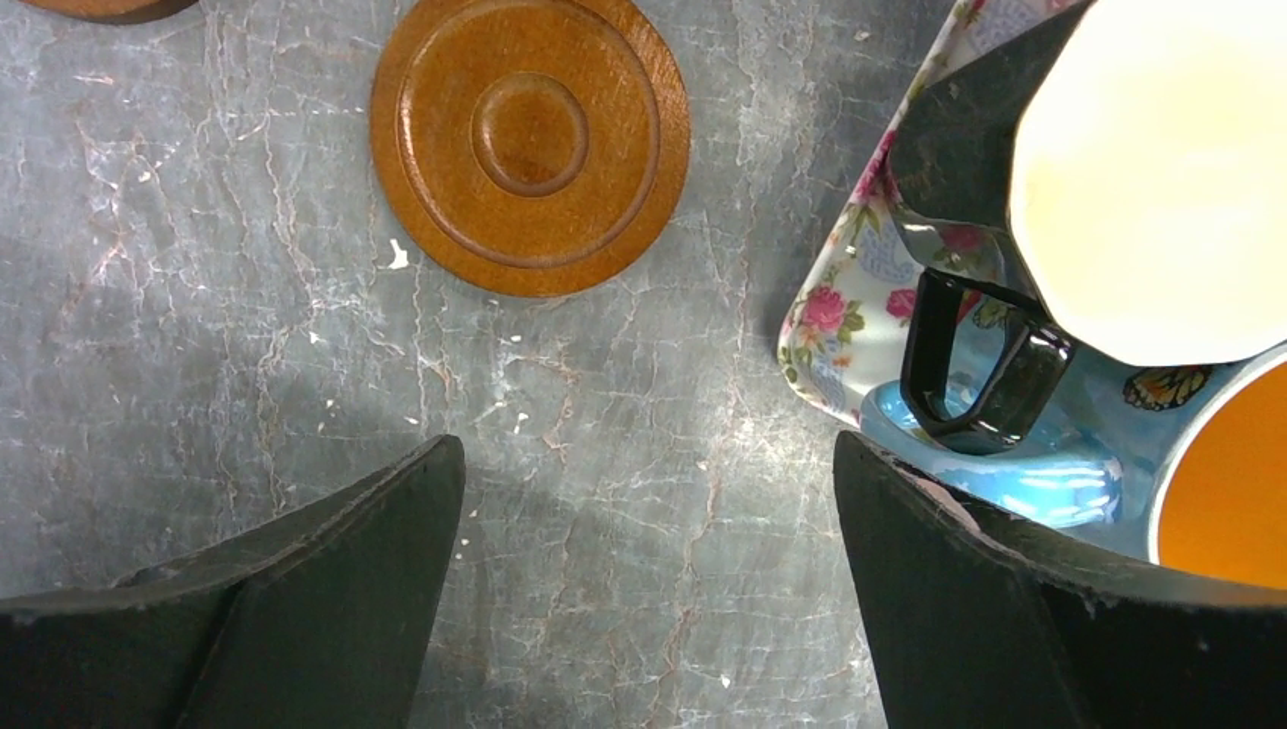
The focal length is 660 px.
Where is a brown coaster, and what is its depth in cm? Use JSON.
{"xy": [528, 102], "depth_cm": 22.4}
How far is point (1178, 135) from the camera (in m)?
0.13
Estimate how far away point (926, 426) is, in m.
0.17
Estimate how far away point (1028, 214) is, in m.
0.13
